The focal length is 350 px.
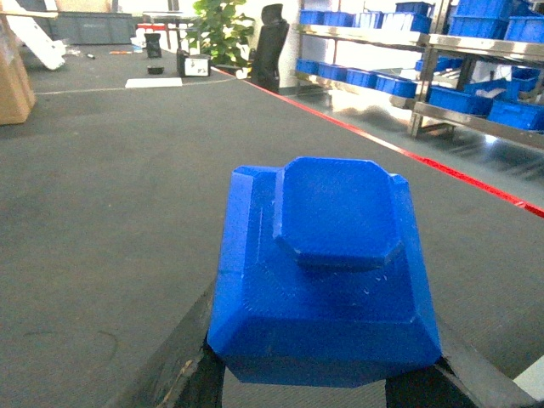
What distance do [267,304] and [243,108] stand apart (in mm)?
1072

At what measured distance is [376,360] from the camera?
0.07 meters

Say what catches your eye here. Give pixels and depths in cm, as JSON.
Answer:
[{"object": "cardboard box", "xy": [13, 81], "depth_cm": 86.3}]

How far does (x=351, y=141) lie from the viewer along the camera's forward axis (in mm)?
856

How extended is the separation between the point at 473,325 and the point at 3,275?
52.8 cm

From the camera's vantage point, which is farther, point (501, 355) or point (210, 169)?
point (210, 169)

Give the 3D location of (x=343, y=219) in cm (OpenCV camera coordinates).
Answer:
(1.2, 0.1, 6.3)

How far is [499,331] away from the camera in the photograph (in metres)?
0.36

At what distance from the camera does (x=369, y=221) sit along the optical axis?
2.49 inches

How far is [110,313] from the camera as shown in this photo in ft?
1.17

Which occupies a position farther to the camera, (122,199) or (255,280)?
(122,199)

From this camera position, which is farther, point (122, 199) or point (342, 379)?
point (122, 199)

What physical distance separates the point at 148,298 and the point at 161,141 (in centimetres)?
52.4

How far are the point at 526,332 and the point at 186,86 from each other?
129.1 cm

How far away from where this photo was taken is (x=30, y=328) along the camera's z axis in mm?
335

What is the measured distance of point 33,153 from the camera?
28.47 inches

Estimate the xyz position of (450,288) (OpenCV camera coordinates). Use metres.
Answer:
(0.202, 0.090, 0.407)

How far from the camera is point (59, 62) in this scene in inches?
59.62
